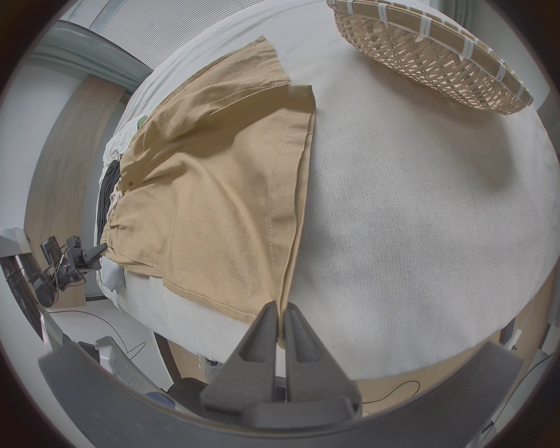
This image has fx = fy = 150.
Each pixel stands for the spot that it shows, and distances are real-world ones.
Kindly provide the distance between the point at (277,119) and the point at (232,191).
Somewhere around 8.6 cm.
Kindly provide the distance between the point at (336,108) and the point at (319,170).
Somewhere around 7.3 cm.
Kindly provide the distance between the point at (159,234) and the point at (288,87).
Somewhere around 25.7 cm.
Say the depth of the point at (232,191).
The camera is 14.3 cm from the point at (232,191).
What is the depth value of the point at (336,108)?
It's about 12.8 cm away.
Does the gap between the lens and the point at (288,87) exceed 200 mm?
No.
